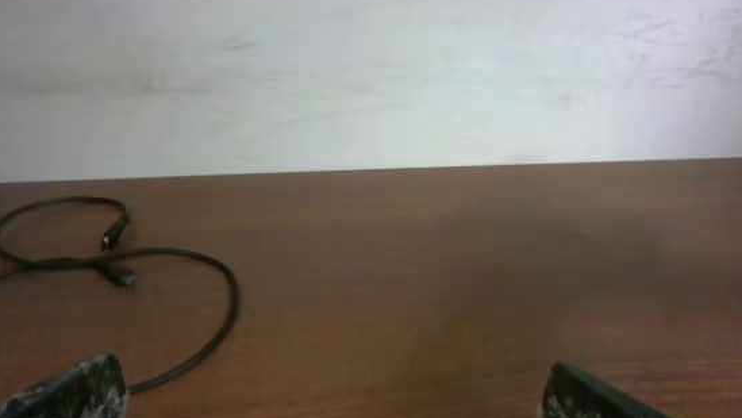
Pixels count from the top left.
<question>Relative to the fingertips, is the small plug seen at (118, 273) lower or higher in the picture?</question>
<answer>higher</answer>
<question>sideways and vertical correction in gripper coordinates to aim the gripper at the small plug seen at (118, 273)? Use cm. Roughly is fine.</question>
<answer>21 centimetres to the left / 14 centimetres down</answer>
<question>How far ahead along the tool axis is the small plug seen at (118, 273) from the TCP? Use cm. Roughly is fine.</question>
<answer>27 centimetres</answer>
